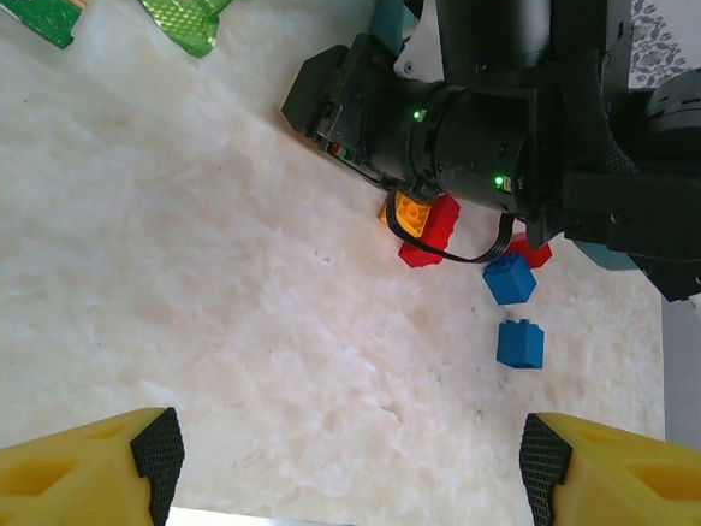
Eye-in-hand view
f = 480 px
Input: Identify the one closer to the camera: the point at (x=184, y=412) or the orange lego at (x=407, y=214).
Output: point at (x=184, y=412)
Input: between the point at (x=443, y=152) and the point at (x=512, y=385) which is further from camera
Output: point at (x=512, y=385)
Input: Estimate how far the point at (x=695, y=424) lies from the orange lego at (x=407, y=214) in the physical scene. (Unit: inches) Digits only.
Output: 27.4
Input: how about the point at (x=293, y=225), is it farther than 6 inches from the camera
Output: Yes
Input: Say how far the point at (x=184, y=412) is from the point at (x=293, y=225). (Unit: inches) Digits only.
Output: 5.6
Input: Depth check: which is nearer the camera, the point at (x=655, y=383) or the point at (x=176, y=70)?
Output: point at (x=176, y=70)
